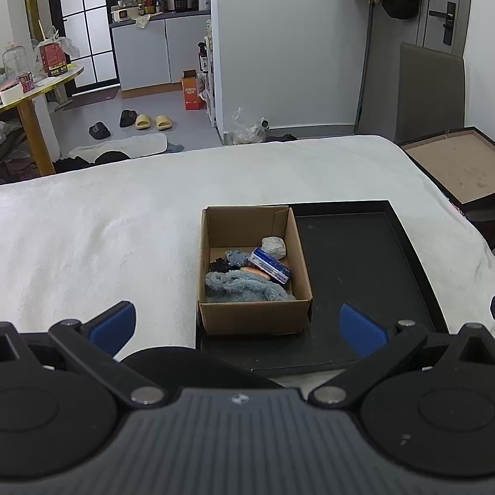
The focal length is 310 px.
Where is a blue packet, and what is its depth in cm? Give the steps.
Pixel: (271, 265)
Edges: (250, 253), (289, 279)
Size in the image = √((289 − 250)² + (279 − 253)²) = 47 px
True size ≈ 7.4 cm
Distance from the camera = focal length × true size ÷ size in the image = 310 × 7.4 ÷ 47 = 48.8 cm
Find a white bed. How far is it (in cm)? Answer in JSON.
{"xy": [54, 243], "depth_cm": 62.2}
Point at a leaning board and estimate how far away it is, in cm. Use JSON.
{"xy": [452, 164], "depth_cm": 81.5}
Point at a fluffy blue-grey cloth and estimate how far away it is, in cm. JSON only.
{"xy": [243, 290], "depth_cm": 42.3}
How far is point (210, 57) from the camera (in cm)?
168.9
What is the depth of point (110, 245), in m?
0.616
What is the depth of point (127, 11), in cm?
208.0
